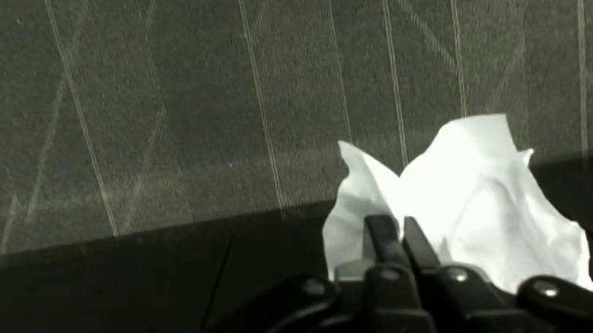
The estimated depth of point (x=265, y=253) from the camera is 0.770 meters.
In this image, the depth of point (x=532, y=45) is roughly 0.881 meters.
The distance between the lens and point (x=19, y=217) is 0.983 meters.
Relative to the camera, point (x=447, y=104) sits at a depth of 0.908 meters.
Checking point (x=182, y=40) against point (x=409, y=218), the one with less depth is point (x=409, y=218).
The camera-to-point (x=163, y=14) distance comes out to 0.889 meters.
